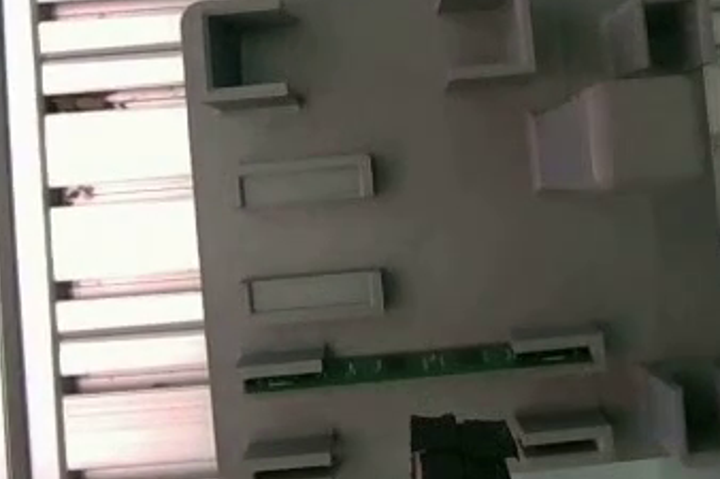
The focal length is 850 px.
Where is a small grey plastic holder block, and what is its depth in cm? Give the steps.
Pixel: (657, 30)
Endpoints: (606, 36), (710, 25)
Size in the image = sqrt((710 - 606)^2 + (36 - 25)^2) = 105 px
True size ≈ 4.2 cm
Depth = focal length * true size / size in the image = 850 * 4.2 / 105 = 34.0 cm
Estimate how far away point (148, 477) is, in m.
0.355
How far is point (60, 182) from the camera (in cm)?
35.8
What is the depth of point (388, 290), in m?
0.349
